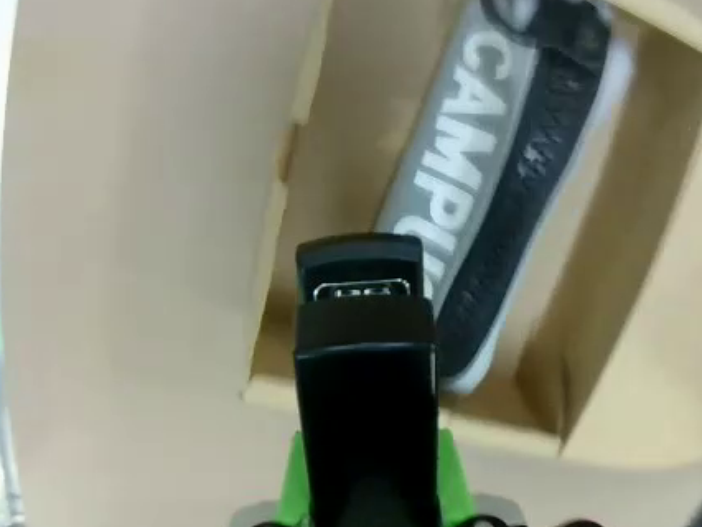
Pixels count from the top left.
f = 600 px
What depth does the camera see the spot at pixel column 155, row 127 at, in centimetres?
32.4 cm
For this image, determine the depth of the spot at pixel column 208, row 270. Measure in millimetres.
355 mm
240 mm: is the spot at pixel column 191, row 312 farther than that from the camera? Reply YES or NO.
YES
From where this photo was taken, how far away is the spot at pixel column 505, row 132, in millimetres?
250 mm
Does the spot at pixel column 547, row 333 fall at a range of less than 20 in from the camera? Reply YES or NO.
YES
